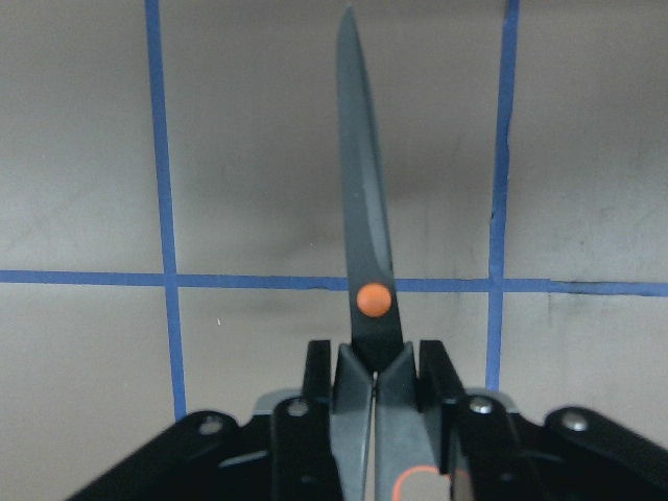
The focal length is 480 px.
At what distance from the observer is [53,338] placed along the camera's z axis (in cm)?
37.6

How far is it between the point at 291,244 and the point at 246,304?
0.185ft

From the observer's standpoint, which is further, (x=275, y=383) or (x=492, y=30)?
(x=275, y=383)

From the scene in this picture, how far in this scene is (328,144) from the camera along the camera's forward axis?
1.115ft

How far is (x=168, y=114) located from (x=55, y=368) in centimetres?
21.8

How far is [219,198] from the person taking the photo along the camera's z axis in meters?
0.35

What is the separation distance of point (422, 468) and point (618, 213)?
26.9cm

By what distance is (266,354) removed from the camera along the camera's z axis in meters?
0.36

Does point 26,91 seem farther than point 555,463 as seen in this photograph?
Yes

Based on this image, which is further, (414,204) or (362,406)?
(414,204)

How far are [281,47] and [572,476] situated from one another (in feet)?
1.02

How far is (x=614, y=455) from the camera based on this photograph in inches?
3.70

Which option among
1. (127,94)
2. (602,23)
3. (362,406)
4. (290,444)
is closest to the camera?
(290,444)

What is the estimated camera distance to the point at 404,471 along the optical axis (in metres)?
0.14

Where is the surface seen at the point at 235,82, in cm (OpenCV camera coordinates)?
(-7.3, -11.7, 34.0)

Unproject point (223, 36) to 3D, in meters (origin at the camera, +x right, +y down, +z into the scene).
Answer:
(-0.080, -0.149, 0.336)

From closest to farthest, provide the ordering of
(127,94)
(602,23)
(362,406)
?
(362,406) → (602,23) → (127,94)

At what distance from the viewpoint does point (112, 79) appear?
34.7 cm

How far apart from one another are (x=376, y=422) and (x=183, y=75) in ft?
0.96

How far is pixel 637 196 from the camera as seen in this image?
0.33m

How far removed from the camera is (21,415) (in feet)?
1.27

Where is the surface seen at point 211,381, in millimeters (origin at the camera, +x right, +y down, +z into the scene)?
(-97, 101, 367)

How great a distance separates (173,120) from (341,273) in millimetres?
164
